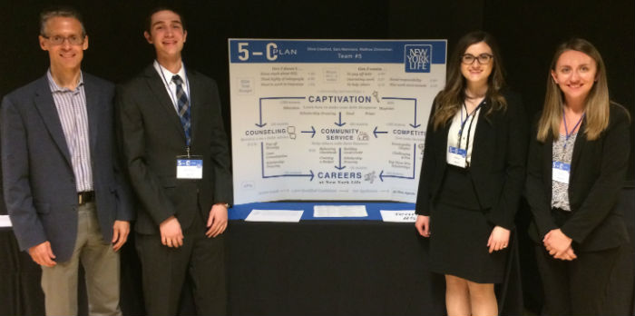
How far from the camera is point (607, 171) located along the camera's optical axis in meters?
1.88

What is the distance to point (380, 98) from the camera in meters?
2.78

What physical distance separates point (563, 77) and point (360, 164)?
1249 millimetres

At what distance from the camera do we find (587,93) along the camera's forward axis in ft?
6.40

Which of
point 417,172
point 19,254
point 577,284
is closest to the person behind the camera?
point 577,284

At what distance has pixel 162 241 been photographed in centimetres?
211

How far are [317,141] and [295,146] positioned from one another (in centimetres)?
14

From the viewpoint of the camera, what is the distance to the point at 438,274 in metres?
2.52

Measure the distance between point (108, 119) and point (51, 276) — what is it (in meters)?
0.72

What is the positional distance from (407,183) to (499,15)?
1270 mm

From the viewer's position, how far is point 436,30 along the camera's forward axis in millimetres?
2980

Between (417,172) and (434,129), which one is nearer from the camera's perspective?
(434,129)

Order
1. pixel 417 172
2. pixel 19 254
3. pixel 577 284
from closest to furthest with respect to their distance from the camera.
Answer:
pixel 577 284, pixel 19 254, pixel 417 172

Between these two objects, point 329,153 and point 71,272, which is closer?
point 71,272

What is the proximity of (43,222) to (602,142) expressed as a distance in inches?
91.5

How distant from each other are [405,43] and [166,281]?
70.8 inches

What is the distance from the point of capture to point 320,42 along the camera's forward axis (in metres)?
2.74

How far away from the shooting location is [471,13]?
9.68 ft

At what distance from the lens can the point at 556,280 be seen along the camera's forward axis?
207 centimetres

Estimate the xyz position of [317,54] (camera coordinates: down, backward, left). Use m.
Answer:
(-0.60, -2.76, 0.00)

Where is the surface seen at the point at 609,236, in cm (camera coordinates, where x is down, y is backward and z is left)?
(32, -194, -119)

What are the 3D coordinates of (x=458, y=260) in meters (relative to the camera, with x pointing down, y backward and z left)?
(0.46, -2.13, -0.64)

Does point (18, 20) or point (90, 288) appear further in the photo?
point (18, 20)
